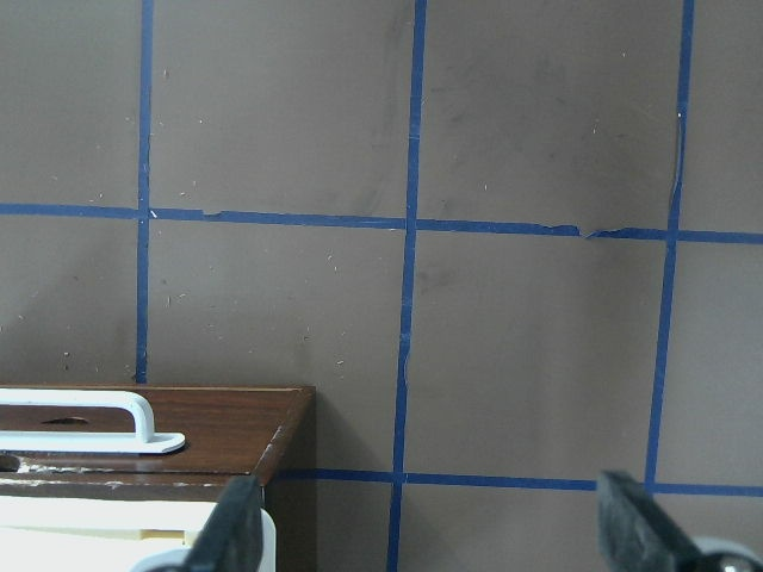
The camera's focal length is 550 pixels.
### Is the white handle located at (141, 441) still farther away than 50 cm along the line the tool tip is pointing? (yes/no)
no

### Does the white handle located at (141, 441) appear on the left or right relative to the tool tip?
Left.

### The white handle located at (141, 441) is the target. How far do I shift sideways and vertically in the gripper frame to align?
Left: 18.4 cm, down: 7.4 cm.

